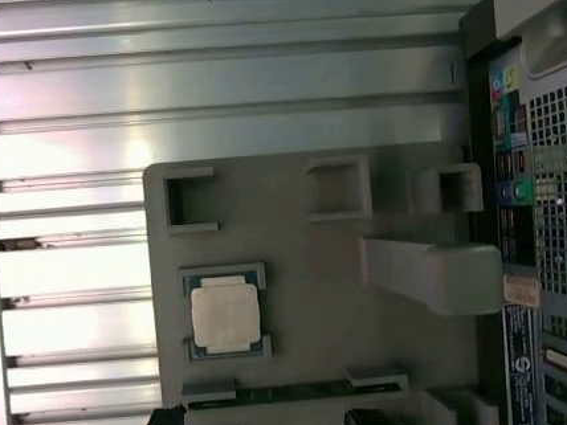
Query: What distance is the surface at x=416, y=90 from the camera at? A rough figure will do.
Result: 0.37 meters
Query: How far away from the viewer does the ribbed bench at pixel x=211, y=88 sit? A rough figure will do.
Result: 0.35 meters
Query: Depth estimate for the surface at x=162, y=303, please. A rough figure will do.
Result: 0.34 meters
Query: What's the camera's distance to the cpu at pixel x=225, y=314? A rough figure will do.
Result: 0.33 meters
